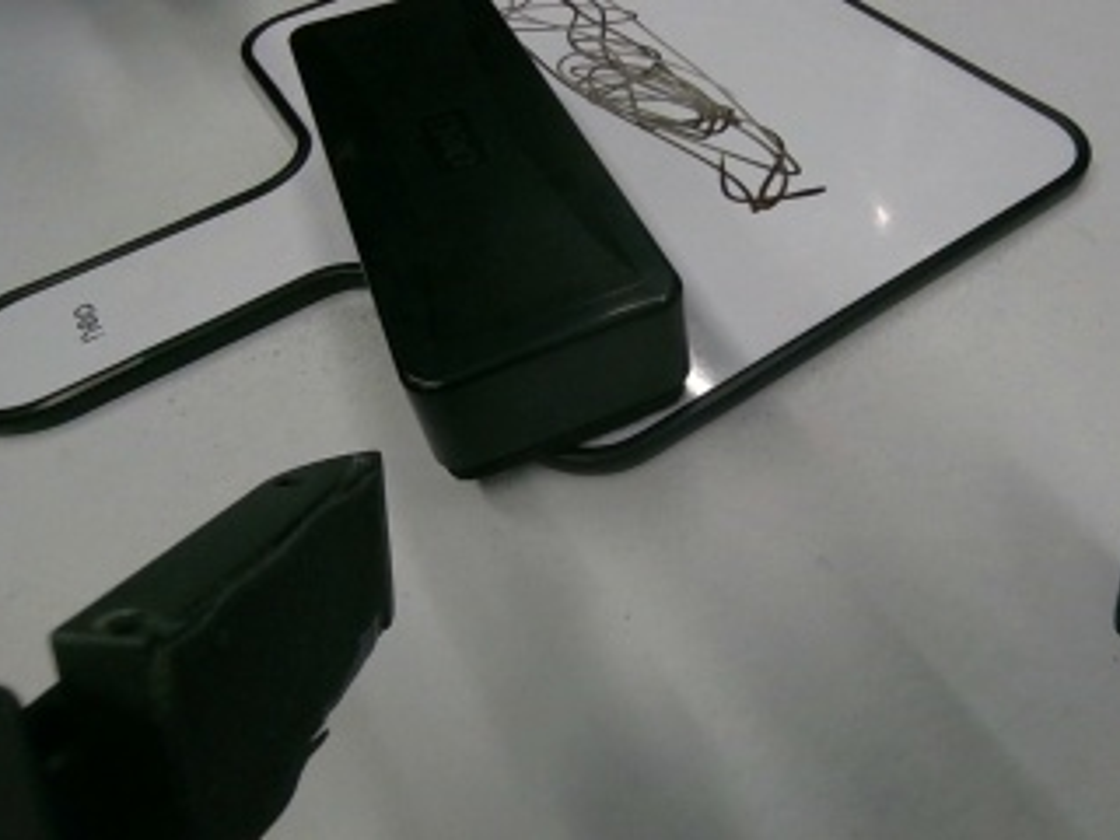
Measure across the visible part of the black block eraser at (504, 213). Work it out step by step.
Real span: about 4.7 cm
Edges: (363, 261), (609, 179)
Apparent span = sqrt((609 - 363)^2 + (261 - 179)^2) = 259 px
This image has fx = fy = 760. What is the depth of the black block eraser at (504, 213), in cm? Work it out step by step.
Depth = focal length * real span / apparent span = 760 * 4.7 / 259 = 13.8 cm
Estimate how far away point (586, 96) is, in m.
0.21
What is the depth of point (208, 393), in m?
0.16
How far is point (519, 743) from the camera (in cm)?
11.8
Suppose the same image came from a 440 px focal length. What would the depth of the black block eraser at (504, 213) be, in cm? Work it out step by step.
Depth = focal length * real span / apparent span = 440 * 4.7 / 259 = 8.0 cm
